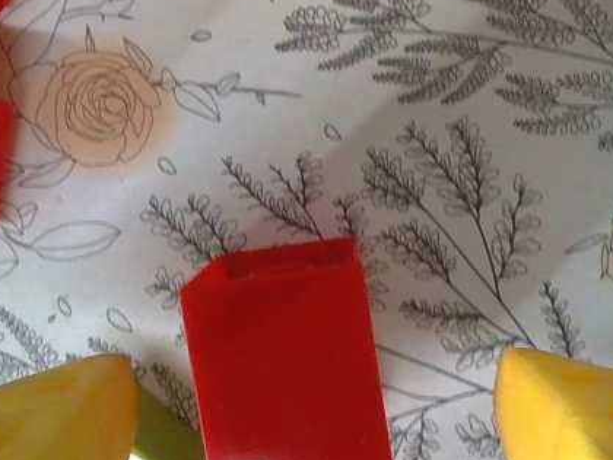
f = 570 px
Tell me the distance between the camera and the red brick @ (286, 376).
3.7 inches.

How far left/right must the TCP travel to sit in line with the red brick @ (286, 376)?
Left by 0.2 inches.

